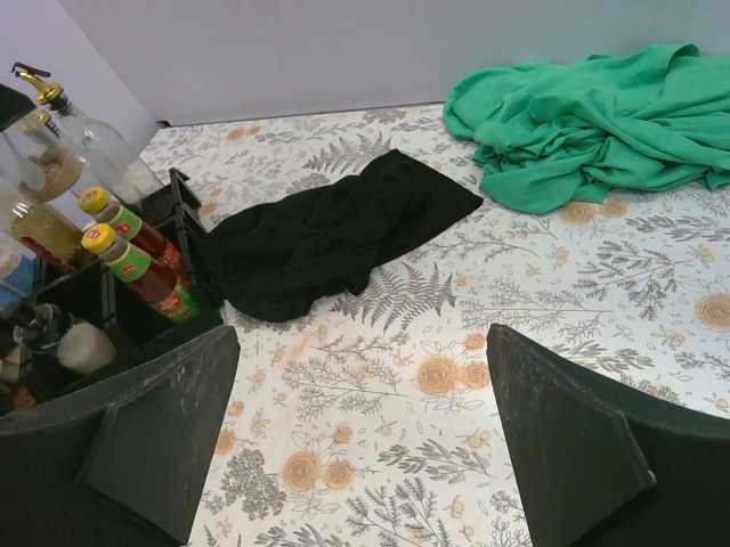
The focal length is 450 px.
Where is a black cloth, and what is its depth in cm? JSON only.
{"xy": [310, 245], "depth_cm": 54.0}
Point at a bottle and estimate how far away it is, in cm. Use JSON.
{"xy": [151, 279], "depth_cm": 52.1}
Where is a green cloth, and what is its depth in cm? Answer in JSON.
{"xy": [599, 124], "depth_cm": 51.1}
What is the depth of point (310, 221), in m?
0.568
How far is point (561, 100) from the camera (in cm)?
52.9
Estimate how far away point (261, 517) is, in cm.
44.3
